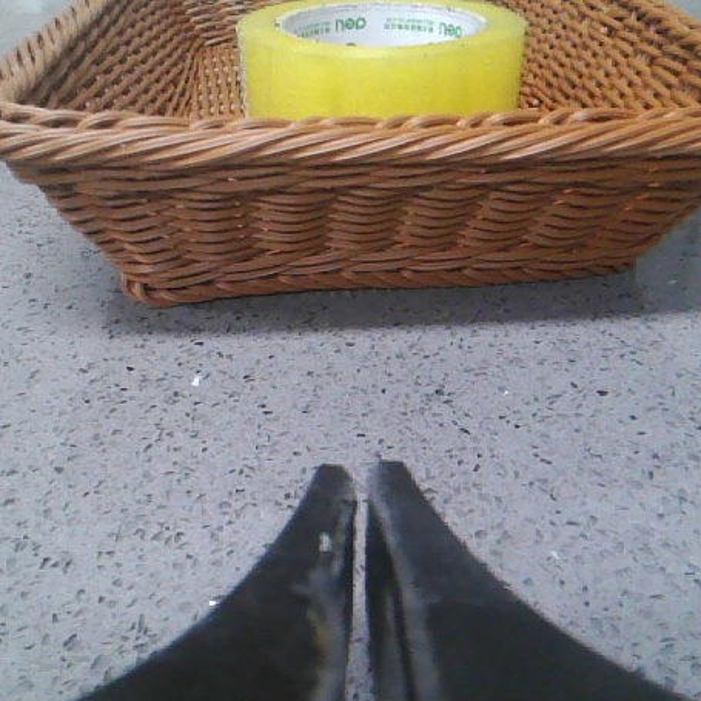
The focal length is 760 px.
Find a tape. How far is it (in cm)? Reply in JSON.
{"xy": [318, 57], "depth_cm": 25.3}
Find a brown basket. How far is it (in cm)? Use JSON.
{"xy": [205, 219], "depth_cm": 21.3}
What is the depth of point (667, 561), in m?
0.165
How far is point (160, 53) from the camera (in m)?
0.377
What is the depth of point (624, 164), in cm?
20.4
